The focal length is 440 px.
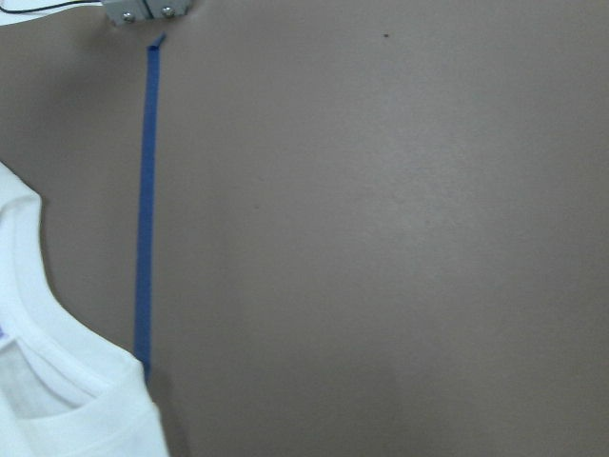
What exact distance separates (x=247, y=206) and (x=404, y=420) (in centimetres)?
15.7

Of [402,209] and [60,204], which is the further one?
[60,204]

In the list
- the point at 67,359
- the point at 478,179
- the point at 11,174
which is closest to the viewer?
the point at 67,359

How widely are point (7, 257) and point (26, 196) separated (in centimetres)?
4.5

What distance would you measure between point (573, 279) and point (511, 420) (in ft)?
0.29

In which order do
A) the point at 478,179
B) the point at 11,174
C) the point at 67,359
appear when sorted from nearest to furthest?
1. the point at 67,359
2. the point at 478,179
3. the point at 11,174

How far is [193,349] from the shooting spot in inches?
9.89

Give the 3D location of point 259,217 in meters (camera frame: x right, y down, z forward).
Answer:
(-0.030, -0.006, 0.284)

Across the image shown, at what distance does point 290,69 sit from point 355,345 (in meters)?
0.21

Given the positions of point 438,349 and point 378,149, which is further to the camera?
point 378,149

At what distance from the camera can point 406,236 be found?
0.889 feet

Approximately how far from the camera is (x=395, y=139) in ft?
0.99

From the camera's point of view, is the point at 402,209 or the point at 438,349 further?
the point at 402,209

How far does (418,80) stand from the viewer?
0.32 metres

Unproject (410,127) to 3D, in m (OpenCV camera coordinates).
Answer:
(0.073, -0.070, 0.306)

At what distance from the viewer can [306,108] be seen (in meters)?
0.32

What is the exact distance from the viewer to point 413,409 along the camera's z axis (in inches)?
8.97

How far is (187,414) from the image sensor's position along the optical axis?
0.24 meters

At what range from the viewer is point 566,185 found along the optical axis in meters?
0.28

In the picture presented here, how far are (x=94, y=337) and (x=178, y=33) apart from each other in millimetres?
248

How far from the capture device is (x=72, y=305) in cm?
26.9

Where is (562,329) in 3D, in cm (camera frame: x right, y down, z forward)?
(14.0, 5.6, 24.0)

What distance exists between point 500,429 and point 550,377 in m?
0.04
